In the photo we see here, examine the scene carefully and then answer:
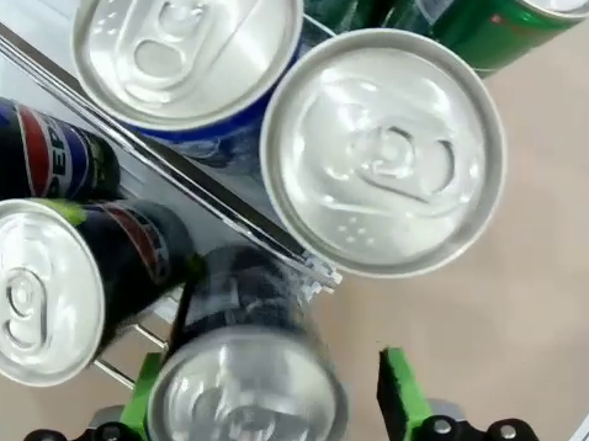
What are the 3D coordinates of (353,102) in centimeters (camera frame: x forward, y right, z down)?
(8.6, 1.2, -2.3)

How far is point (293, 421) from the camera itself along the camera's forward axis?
0.097 m

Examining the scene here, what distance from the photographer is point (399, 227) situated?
89 mm

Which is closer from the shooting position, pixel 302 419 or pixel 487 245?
pixel 302 419

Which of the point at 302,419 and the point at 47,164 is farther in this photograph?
the point at 47,164

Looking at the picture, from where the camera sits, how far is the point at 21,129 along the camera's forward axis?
12.8 centimetres

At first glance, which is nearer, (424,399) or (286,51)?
(286,51)

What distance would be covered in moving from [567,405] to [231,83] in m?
0.296

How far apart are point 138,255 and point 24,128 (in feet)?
0.200

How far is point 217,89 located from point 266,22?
18 millimetres

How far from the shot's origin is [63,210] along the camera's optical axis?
0.348 feet

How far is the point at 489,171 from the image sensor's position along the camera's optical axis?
89 mm

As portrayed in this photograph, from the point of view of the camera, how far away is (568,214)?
237 mm

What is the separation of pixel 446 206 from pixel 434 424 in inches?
2.16

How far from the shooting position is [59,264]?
4.08 inches

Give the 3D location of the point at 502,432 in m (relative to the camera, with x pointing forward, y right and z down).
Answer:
(0.091, 0.051, 0.051)

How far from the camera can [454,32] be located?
0.119 meters
